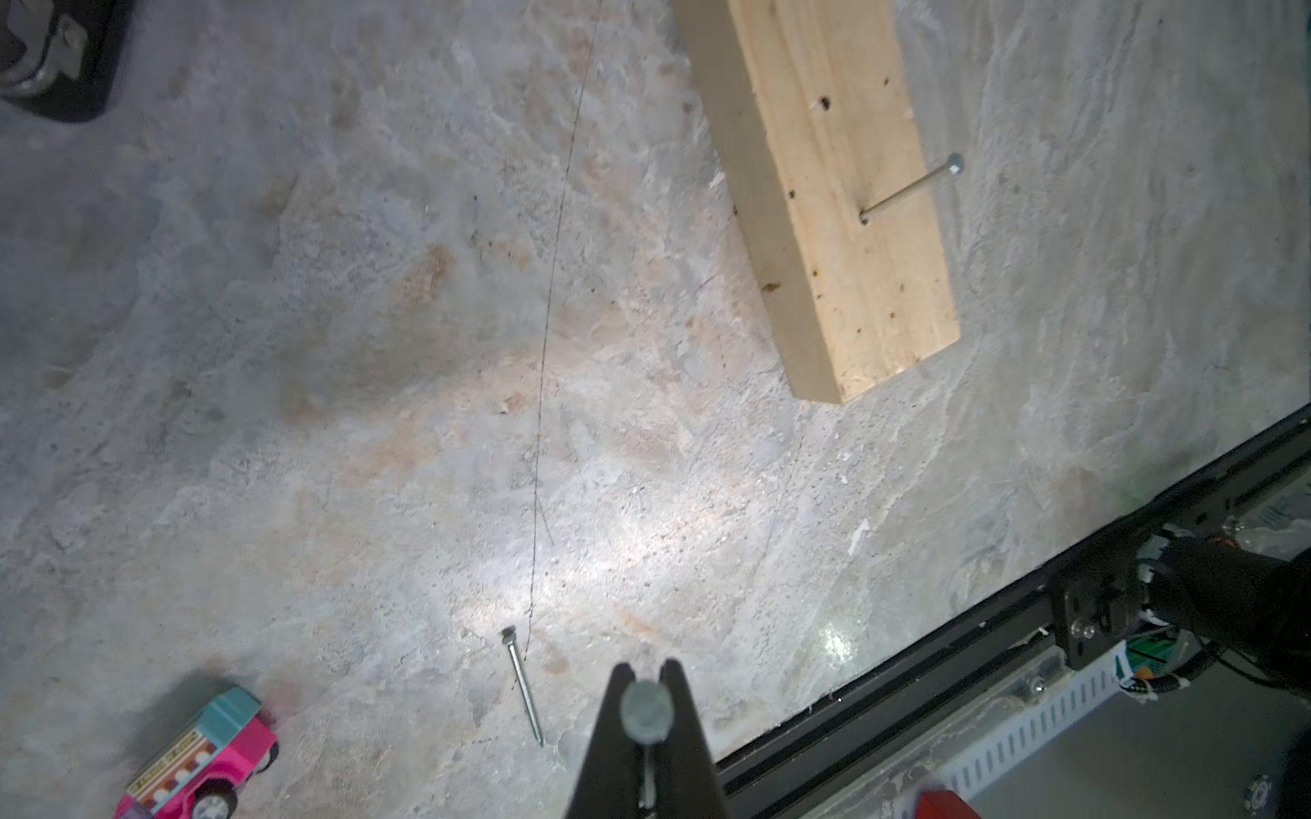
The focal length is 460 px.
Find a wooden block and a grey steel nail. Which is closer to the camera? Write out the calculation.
Wooden block: pixel (799, 72), depth ≈ 19.0 cm
Grey steel nail: pixel (507, 633), depth ≈ 22.0 cm
Compare the depths: 19.0 < 22.0
Closer: wooden block
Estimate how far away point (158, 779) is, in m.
0.16
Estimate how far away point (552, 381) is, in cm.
21.3
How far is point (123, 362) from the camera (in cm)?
16.8
